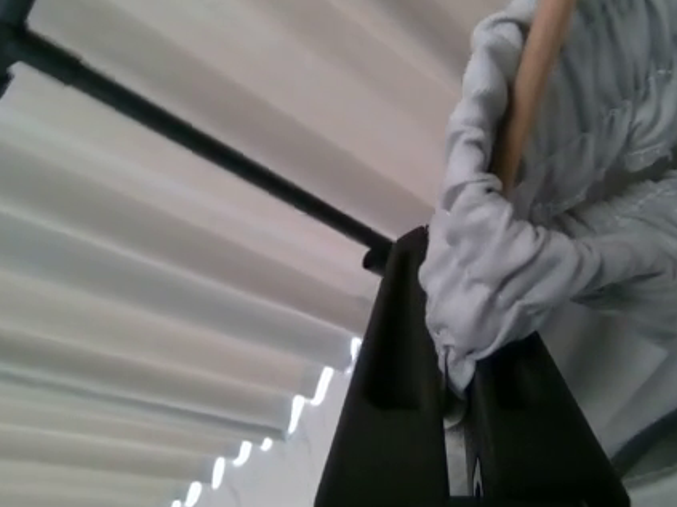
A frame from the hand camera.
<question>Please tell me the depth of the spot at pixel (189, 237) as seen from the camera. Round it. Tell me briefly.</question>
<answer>About 140 centimetres from the camera.</answer>
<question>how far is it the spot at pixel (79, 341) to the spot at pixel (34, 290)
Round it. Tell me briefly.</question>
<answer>Estimated: 21 centimetres.</answer>
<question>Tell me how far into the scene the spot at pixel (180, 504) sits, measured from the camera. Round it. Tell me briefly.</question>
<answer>228 centimetres.</answer>
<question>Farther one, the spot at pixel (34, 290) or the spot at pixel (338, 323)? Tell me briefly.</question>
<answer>It's the spot at pixel (338, 323).</answer>
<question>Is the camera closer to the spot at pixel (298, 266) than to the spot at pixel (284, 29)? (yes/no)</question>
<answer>No</answer>
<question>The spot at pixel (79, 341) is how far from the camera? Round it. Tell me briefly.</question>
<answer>Around 152 centimetres.</answer>
